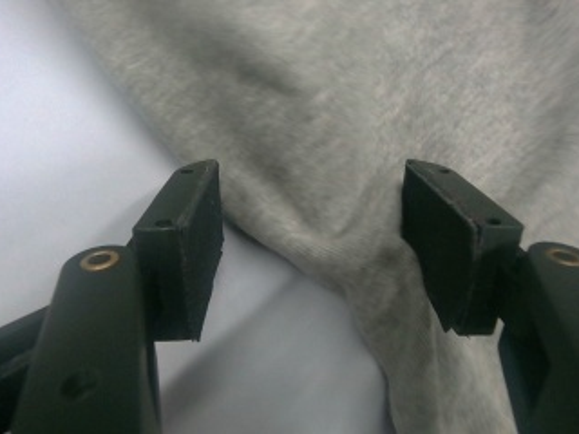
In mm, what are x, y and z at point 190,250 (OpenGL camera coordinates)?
(-19, -6, -76)

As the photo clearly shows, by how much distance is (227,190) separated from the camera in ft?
0.330

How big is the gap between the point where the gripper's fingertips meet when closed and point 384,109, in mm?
35

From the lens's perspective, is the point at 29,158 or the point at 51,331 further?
the point at 29,158

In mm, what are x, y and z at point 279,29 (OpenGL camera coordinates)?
(-3, 52, -110)

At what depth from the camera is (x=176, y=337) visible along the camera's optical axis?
77 millimetres

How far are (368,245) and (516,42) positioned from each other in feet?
0.344

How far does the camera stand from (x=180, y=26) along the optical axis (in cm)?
10.5

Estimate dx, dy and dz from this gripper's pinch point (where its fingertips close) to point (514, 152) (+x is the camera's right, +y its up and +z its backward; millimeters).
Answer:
(67, 16, -18)

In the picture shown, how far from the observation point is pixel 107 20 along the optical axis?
0.105 metres

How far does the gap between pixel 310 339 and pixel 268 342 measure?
0.011 m

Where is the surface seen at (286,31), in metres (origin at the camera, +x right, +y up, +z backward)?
(-0.001, 0.052, -0.110)

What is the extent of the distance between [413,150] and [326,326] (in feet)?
0.182

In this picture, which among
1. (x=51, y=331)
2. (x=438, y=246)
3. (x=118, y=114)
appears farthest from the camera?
(x=118, y=114)

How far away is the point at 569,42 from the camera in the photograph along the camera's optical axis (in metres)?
0.146

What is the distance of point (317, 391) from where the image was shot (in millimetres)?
99

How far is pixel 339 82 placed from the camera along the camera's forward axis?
11.0cm

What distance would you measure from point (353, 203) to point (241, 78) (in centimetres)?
4.5

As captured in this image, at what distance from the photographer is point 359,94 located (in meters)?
0.112

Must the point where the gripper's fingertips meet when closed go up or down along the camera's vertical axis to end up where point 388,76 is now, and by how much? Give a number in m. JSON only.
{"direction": "up", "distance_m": 0.038}

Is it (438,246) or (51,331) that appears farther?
(438,246)

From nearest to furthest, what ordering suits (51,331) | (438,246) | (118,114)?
1. (51,331)
2. (438,246)
3. (118,114)

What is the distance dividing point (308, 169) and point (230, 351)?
5.0 cm

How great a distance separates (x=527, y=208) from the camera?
11.8 cm

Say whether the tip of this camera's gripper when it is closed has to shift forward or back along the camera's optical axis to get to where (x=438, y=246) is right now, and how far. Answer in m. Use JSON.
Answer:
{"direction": "back", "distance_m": 0.021}
